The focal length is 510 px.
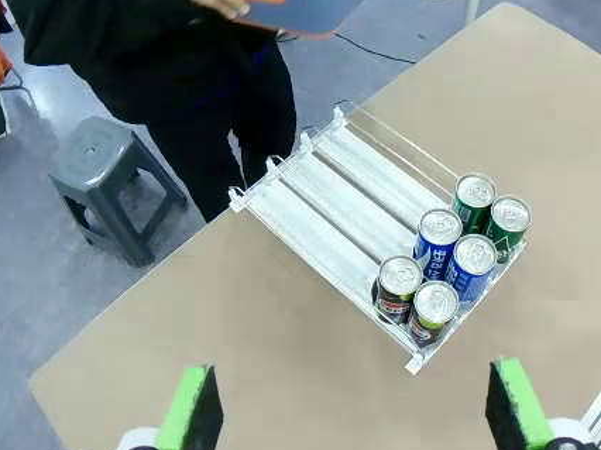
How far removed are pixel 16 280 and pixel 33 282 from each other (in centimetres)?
9.1

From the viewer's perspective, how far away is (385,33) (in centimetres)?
227.8

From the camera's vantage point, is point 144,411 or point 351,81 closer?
point 144,411

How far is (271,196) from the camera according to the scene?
0.789 m

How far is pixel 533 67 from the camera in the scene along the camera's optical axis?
0.881 m

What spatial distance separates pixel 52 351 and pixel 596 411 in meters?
1.677

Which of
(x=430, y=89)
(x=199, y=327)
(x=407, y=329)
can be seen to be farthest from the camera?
(x=430, y=89)

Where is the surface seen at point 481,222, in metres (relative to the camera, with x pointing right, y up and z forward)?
(0.229, 0.003, 0.615)

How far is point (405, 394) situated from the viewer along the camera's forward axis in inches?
24.69

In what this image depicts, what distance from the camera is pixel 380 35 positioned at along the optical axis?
2268 millimetres

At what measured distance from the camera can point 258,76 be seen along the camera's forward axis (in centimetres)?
105.2

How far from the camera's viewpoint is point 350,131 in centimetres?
84.0

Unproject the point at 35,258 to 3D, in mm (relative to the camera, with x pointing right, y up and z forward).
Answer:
(-1061, -138, 1841)

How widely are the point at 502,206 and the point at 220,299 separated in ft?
1.335

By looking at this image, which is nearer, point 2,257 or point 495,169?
point 495,169

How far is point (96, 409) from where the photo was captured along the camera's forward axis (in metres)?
0.654

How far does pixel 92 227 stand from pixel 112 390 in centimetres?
124.4
